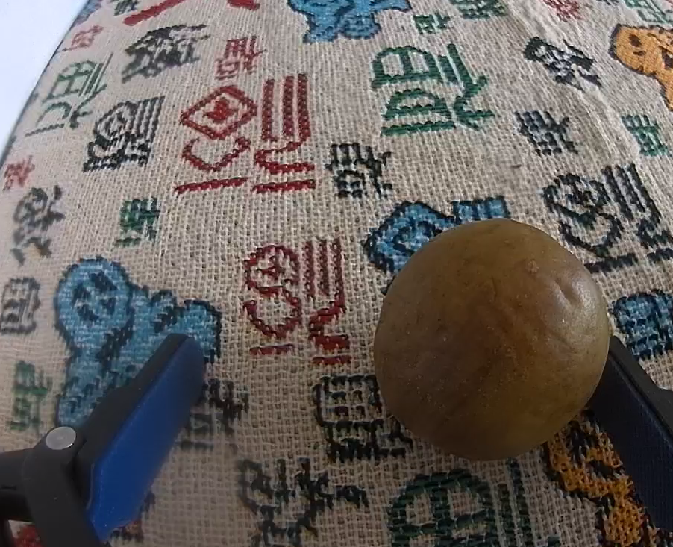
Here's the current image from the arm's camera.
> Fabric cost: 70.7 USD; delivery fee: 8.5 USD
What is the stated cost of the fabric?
The stated cost of the fabric is 70.7 USD.
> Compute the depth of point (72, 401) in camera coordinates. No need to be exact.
0.12 m
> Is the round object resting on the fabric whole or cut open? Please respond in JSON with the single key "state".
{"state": "whole"}
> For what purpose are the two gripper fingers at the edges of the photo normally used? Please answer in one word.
Grasping
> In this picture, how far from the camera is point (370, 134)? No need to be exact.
0.15 m
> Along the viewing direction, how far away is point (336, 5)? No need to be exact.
0.20 m
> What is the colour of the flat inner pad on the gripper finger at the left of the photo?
Dark blue
